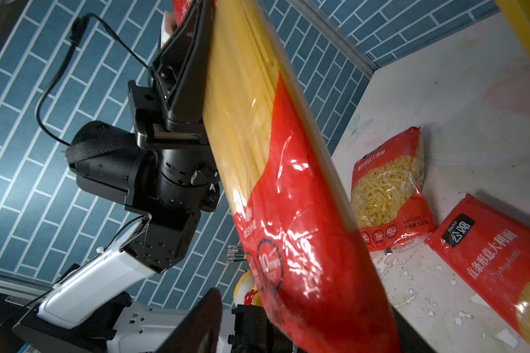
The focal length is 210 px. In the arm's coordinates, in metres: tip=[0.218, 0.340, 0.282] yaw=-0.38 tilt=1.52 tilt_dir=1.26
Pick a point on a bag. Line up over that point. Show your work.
Bag: at (291, 209)
Going straight down, the gripper lands at: (285, 296)
Error right in the picture ≈ 0.038 m
Error up in the picture ≈ 0.004 m
Picture right, in the arm's axes = (cos(yaw), sin(yaw)) = (cos(-0.38), sin(-0.38)) = (0.929, -0.371)
Picture up, in the arm's axes = (-sin(yaw), cos(yaw)) = (0.371, 0.929)
Move = error right · picture right + error up · picture up = 0.038 · (0.929, -0.371) + 0.004 · (0.371, 0.929) = (0.037, -0.010) m
Target = tip + move = (0.218, 0.340) + (0.037, -0.010) = (0.255, 0.330) m
Distance to move = √(0.037² + (-0.010)²) = 0.038 m
Lined up before the move (within 0.02 m)? 0.038 ≥ 0.02, so no
